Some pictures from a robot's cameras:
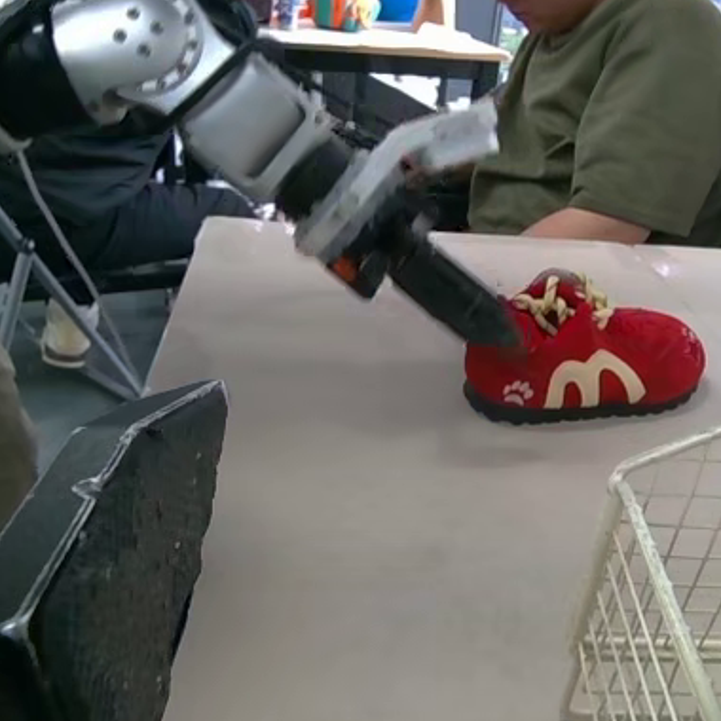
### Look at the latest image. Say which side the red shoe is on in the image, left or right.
Right

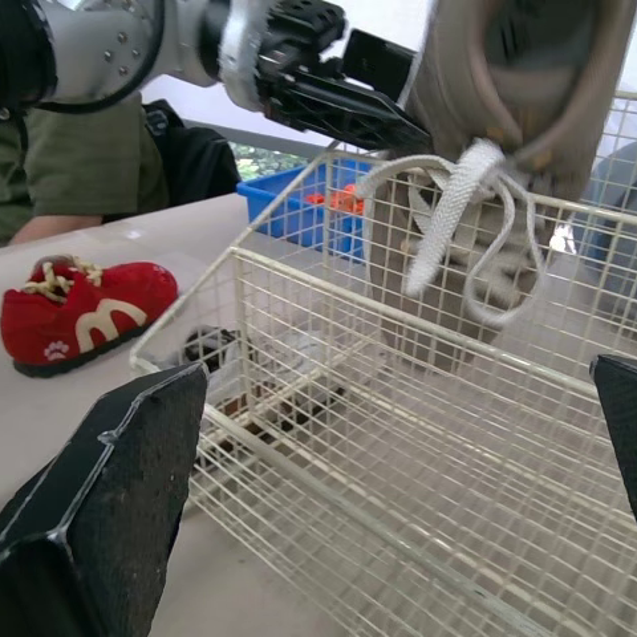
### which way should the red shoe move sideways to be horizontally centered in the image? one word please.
Right

